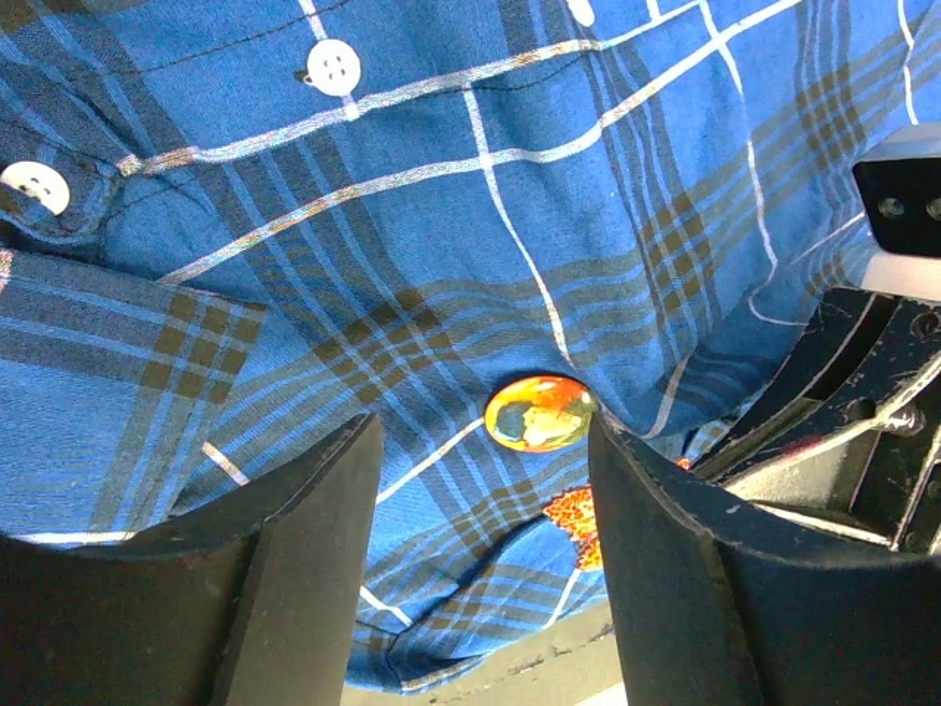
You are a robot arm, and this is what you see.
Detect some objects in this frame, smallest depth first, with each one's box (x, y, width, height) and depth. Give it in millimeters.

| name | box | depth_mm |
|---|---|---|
| blue plaid shirt | [0, 0, 941, 691] | 160 |
| orange oval badge | [485, 377, 112, 76] | 221 |

